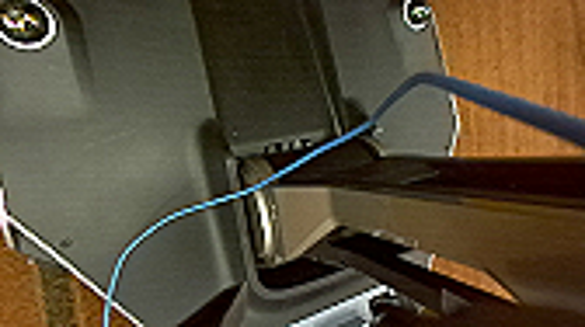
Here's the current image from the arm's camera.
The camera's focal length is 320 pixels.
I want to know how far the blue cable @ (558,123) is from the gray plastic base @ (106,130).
0.383 meters

